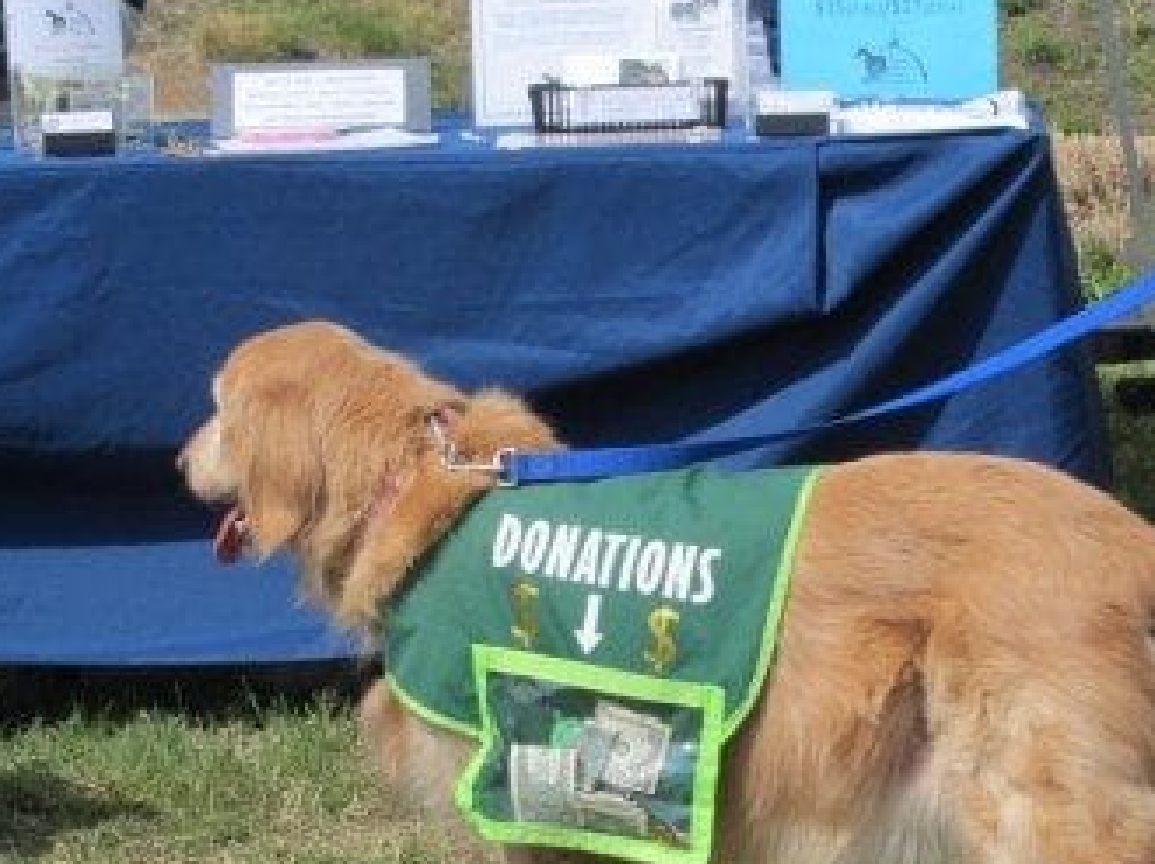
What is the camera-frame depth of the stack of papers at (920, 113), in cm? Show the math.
Edges: (831, 118), (1033, 109)
Actual span across the line of sight ≈ 34.9 cm
Span in the image = √((1033 − 831)² + (118 − 109)²) = 202 px
Focal length ≈ 3120 px
Distance from the camera = focal length × actual span / span in the image = 3120 × 34.9 / 202 = 539.0 cm
